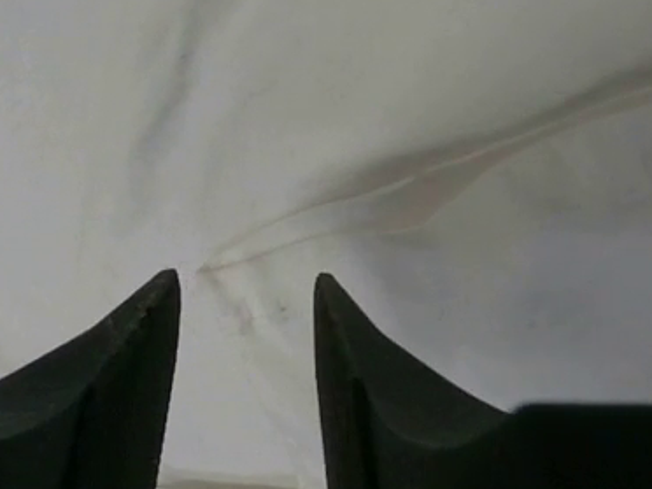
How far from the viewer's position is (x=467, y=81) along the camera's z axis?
0.156 m

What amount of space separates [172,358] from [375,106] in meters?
0.075

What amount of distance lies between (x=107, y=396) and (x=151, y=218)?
121mm

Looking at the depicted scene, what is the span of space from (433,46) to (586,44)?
3.2 cm

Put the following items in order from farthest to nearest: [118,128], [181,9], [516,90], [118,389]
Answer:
[118,128], [181,9], [516,90], [118,389]

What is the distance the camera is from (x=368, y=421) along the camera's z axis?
0.076 metres

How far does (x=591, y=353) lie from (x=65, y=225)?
159 millimetres

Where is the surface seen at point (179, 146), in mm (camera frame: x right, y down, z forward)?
(-41, -28, 191)

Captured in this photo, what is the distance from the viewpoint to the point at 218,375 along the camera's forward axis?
218 millimetres

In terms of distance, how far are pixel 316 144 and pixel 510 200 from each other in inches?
1.94

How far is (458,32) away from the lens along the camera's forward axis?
153 mm

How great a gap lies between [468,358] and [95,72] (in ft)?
0.427

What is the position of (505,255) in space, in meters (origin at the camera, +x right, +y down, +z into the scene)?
(0.043, 0.002, 0.169)

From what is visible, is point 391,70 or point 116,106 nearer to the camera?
point 391,70

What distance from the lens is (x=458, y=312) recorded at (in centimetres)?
17.9

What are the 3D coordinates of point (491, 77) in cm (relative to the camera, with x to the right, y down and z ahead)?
(3.7, -3.7, 15.4)

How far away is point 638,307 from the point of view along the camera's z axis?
0.531 feet

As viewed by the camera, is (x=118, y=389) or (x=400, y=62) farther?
(x=400, y=62)

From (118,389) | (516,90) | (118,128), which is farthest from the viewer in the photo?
(118,128)

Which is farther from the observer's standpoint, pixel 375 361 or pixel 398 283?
pixel 398 283

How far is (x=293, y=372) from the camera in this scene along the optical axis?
20.6 centimetres

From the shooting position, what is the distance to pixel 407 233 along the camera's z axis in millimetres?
176

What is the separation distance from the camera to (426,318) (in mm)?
183
